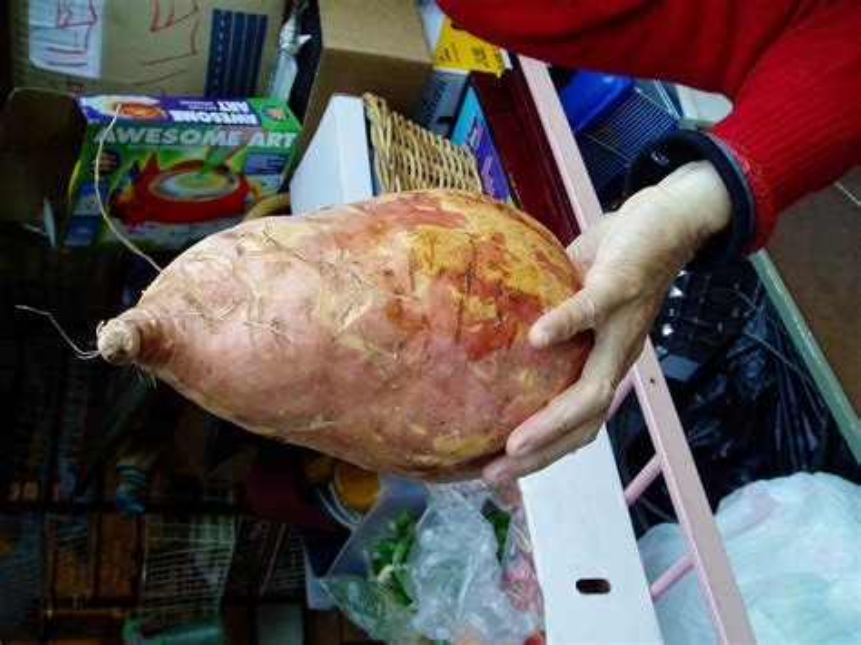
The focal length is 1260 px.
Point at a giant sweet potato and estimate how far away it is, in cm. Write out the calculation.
Pixel: (364, 327)
Opposite edges: (102, 331), (585, 338)
Apparent size = sqrt((585 - 102)**2 + (338 - 331)**2) = 483 px
Real size ~ 30.6 cm
Distance = focal length * real size / apparent size = 1260 * 30.6 / 483 = 79.8 cm
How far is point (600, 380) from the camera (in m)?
0.819
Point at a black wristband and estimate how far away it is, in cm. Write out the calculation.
Pixel: (725, 169)
Opposite edges: (660, 138), (745, 249)
Apparent size = sqrt((745 - 660)**2 + (249 - 138)**2) = 140 px
Real size ~ 9.5 cm
Distance = focal length * real size / apparent size = 1260 * 9.5 / 140 = 85.5 cm
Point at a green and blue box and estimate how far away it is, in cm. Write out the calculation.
Pixel: (173, 168)
Opposite edges: (68, 197), (298, 133)
Apparent size = sqrt((298 - 68)**2 + (197 - 133)**2) = 239 px
Real size ~ 26.8 cm
Distance = focal length * real size / apparent size = 1260 * 26.8 / 239 = 141.3 cm
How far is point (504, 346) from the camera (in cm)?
81.4
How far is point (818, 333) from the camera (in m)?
1.366
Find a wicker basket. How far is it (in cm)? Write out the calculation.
Pixel: (415, 153)
Opposite edges: (366, 115), (480, 191)
Apparent size = sqrt((480 - 366)**2 + (191 - 115)**2) = 137 px
Real size ~ 14.4 cm
Distance = focal length * real size / apparent size = 1260 * 14.4 / 137 = 132.4 cm
